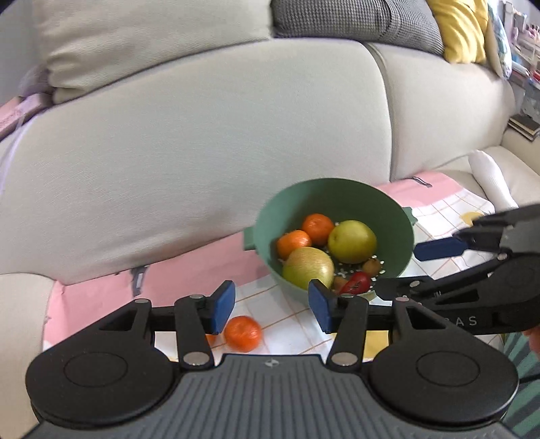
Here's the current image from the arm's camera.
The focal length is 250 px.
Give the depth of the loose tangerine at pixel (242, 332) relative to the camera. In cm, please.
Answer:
26 centimeters.
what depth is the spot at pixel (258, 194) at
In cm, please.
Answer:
42 centimeters.
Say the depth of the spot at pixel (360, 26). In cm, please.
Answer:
37 centimeters.
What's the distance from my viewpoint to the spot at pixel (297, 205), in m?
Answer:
0.37 meters.
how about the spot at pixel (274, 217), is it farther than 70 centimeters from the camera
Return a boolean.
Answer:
False
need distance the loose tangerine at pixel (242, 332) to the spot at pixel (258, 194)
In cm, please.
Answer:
23 centimeters.
